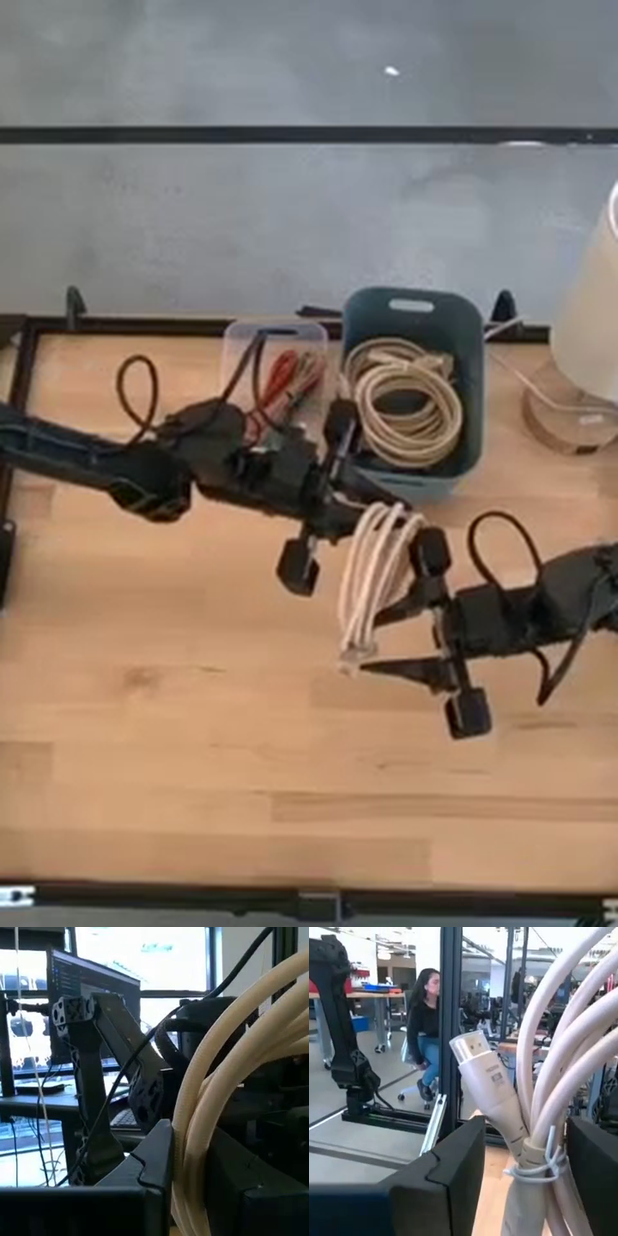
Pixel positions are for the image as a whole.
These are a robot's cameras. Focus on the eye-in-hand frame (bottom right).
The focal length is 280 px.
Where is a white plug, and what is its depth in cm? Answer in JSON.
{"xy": [482, 1068], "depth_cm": 10.6}
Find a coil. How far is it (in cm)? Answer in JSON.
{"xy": [530, 1159], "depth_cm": 10.3}
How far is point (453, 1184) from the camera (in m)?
0.061
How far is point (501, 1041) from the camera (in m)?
2.014
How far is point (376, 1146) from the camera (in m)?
2.092
